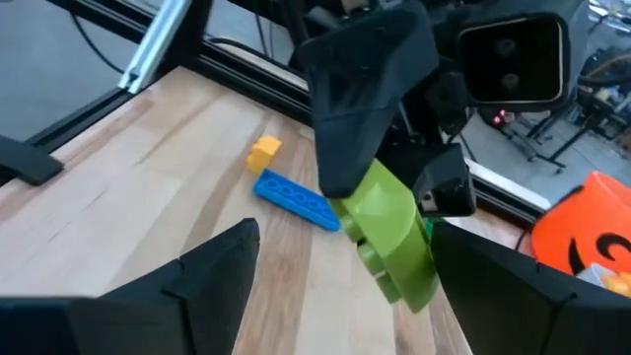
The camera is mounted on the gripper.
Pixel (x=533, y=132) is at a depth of 4.3m.
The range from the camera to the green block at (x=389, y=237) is 0.1m.
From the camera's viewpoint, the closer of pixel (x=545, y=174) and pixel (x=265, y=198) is pixel (x=265, y=198).
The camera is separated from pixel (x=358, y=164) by 0.1m.
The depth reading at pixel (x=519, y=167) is 3.5m.
